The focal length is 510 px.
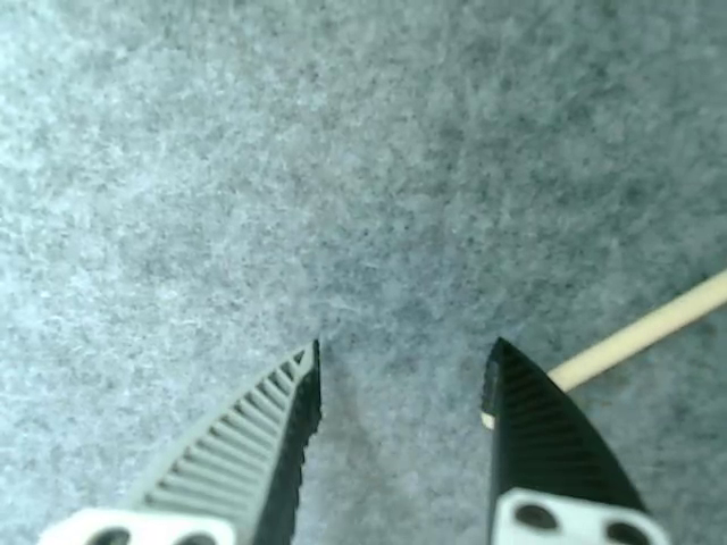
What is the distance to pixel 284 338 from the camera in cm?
12.7

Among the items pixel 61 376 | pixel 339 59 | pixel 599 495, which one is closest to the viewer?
pixel 599 495

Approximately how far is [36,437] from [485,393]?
12.0 centimetres

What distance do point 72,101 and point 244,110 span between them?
0.040 m

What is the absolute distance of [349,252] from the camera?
120 millimetres

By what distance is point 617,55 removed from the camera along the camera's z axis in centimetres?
10.6

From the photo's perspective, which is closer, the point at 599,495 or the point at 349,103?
the point at 599,495

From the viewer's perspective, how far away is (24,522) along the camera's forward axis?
14.7cm

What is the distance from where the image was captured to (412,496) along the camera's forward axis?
13.5cm

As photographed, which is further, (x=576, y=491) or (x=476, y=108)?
(x=476, y=108)

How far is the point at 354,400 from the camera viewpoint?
0.130m

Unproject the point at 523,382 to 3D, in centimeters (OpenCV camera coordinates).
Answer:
(3.3, 2.2, 10.4)

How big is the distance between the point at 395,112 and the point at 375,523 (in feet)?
0.347

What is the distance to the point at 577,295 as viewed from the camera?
0.392 feet

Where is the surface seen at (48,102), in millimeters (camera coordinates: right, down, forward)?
(-71, -39, 117)

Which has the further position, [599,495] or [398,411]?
[398,411]

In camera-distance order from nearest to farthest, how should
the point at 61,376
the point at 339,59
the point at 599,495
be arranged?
the point at 599,495, the point at 339,59, the point at 61,376

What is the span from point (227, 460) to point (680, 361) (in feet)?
0.343

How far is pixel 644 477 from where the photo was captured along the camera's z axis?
0.129 metres

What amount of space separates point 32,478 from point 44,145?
0.092m

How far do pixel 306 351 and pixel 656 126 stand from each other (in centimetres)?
8.9

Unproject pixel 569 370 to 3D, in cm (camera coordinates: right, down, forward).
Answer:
(4.9, 2.3, 12.1)

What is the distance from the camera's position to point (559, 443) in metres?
0.088
